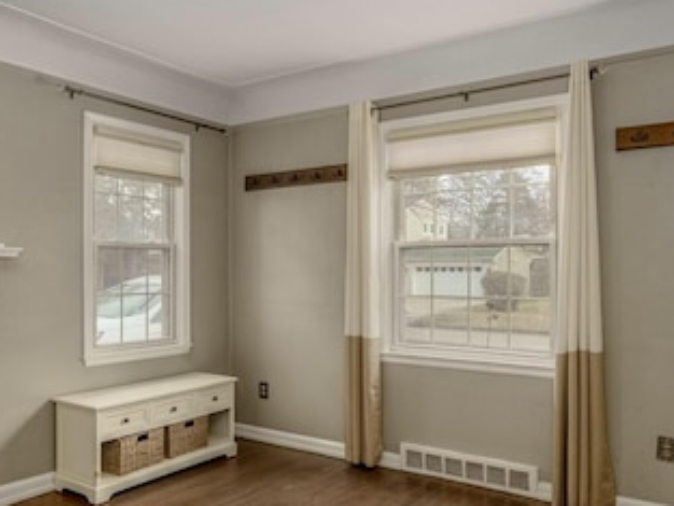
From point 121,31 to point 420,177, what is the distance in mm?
2016

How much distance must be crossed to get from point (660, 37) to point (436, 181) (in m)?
1.44

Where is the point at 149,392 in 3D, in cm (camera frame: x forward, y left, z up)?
(393, 117, -87)

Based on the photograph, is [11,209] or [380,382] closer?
[11,209]

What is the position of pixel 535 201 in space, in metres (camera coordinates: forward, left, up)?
(3.92, -1.15, 0.30)

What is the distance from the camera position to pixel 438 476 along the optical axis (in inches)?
160

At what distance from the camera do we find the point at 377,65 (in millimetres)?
4292

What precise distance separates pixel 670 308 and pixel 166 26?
308 centimetres

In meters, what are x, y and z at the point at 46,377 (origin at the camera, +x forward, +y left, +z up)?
(3.71, 1.72, -0.74)

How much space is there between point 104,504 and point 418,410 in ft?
6.52

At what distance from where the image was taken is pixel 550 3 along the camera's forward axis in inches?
136

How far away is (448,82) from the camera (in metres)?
4.04

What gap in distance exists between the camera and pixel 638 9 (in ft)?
11.3

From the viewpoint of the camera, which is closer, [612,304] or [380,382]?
[612,304]

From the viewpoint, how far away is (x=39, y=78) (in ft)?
12.2

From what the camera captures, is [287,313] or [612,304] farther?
[287,313]

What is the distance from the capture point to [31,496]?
3570 mm

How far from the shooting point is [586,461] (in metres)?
3.50

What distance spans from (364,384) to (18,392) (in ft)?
6.92

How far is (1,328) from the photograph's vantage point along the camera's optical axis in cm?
348

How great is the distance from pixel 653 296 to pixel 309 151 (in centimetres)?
241
